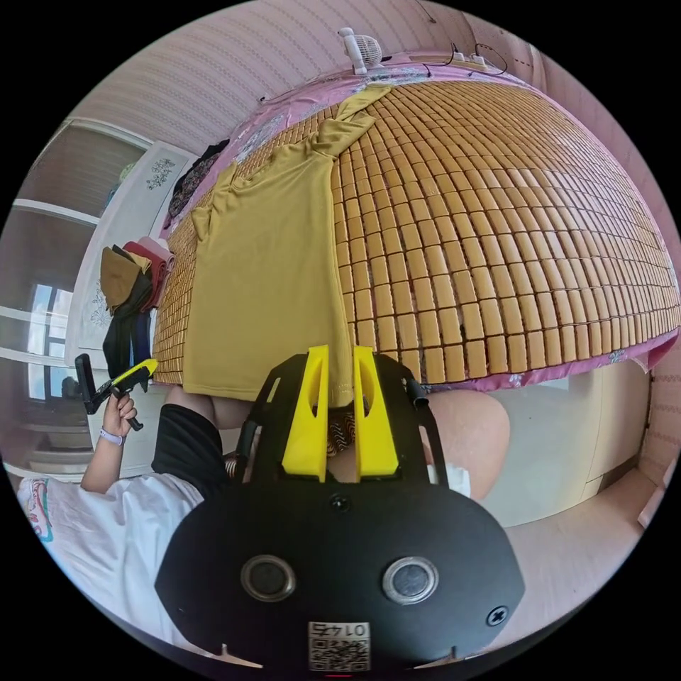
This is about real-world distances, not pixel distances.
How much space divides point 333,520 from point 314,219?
0.333 metres

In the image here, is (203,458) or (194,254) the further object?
(194,254)

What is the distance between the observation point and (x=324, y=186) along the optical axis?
0.267 meters

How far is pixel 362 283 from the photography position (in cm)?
22.9

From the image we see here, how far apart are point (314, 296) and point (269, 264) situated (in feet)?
0.392

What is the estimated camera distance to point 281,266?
0.951 feet

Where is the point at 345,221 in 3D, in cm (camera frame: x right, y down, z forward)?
(0.4, -17.4, 24.6)

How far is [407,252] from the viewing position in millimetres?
207

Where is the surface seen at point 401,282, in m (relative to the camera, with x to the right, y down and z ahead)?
(0.066, -0.071, 0.208)

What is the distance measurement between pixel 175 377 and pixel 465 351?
664 mm

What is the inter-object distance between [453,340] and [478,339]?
0.086 ft

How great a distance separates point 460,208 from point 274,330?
29.7cm

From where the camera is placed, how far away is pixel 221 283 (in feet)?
1.179

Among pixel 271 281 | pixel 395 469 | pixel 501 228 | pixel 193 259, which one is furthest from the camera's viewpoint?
pixel 193 259

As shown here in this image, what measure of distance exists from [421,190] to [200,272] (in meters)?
0.505

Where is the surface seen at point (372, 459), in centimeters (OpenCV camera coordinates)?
(1.0, 3.7, 6.0)

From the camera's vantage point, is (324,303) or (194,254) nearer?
(324,303)

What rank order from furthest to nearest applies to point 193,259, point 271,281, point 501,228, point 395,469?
point 193,259 → point 271,281 → point 501,228 → point 395,469

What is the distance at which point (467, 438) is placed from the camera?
150 mm

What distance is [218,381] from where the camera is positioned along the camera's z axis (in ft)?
1.124

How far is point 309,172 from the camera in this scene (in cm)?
28.9

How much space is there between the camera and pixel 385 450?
2.47 inches

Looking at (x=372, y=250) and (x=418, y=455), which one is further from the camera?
(x=372, y=250)
